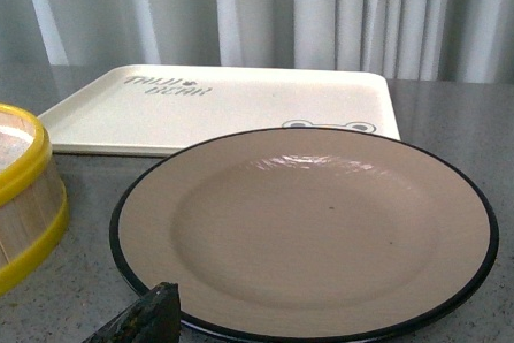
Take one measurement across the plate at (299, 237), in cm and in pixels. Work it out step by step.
Physical span ≈ 20.6 cm
Opposite edges: (110, 237), (497, 237)
Span in the image = 497 - 110 = 387 px
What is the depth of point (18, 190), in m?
0.27
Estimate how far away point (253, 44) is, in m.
0.67
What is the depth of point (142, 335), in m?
0.08
